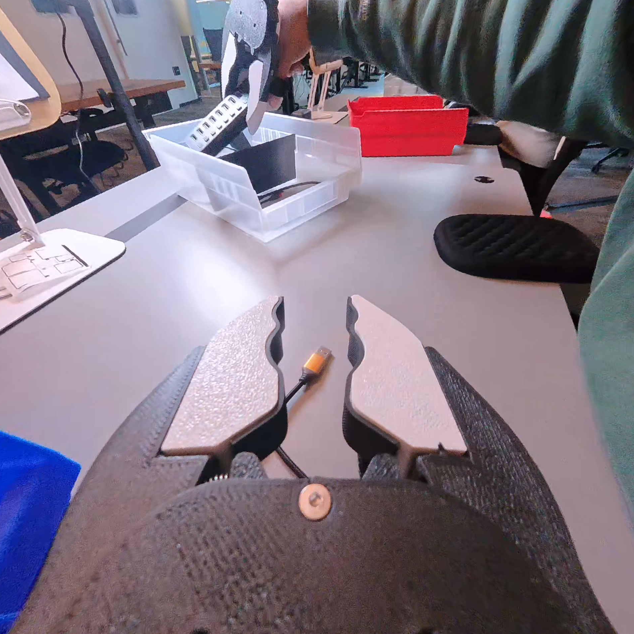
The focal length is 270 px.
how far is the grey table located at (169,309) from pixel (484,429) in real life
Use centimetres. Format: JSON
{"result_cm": 31}
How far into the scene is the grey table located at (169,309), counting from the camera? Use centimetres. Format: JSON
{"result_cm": 30}
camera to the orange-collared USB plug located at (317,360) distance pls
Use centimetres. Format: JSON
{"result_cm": 23}
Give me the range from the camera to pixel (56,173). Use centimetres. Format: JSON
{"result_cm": 162}
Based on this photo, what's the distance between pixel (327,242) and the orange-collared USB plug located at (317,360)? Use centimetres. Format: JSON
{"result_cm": 21}
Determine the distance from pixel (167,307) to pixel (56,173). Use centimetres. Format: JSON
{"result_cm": 210}
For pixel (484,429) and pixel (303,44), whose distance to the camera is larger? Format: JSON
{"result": "pixel (303,44)"}
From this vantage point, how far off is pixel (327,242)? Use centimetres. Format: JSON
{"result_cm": 38}
